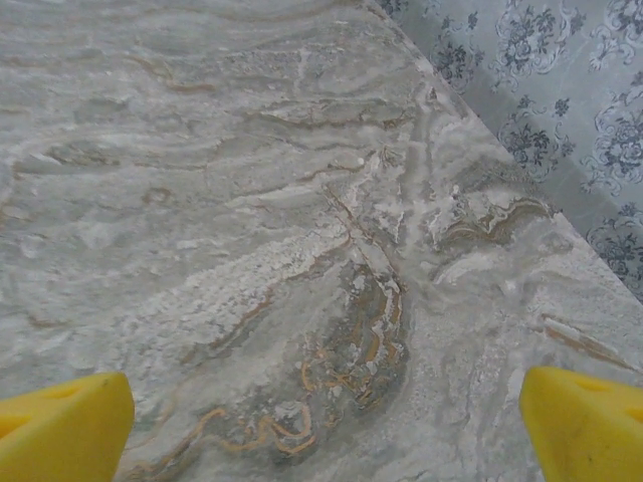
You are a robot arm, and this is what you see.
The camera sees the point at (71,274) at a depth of 18.6 centimetres.
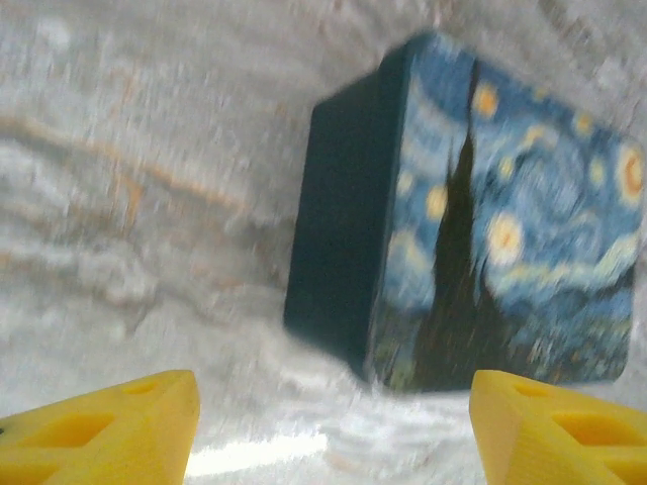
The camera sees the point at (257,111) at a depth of 18.5 centimetres.
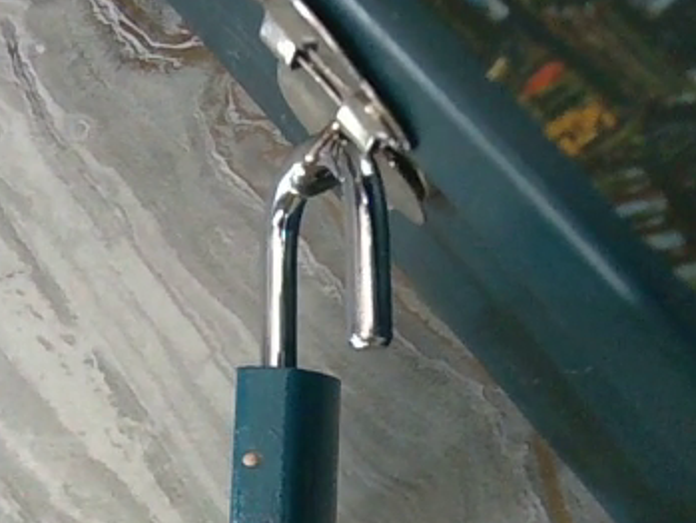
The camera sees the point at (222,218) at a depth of 12.6 centimetres.
